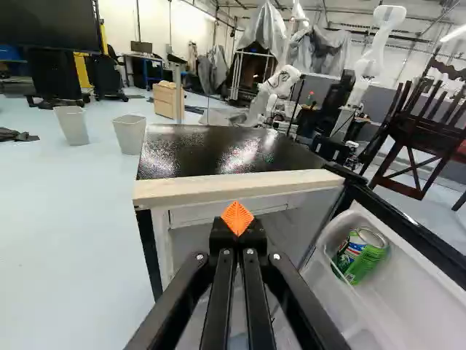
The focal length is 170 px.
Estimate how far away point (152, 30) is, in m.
4.73
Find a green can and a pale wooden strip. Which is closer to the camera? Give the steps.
Green can: at (365, 247), depth ≈ 32.2 cm
Pale wooden strip: at (172, 192), depth ≈ 27.7 cm
Compare the depths: 27.7 < 32.2
Closer to the camera: pale wooden strip
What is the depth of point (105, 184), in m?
1.39
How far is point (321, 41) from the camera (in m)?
2.96
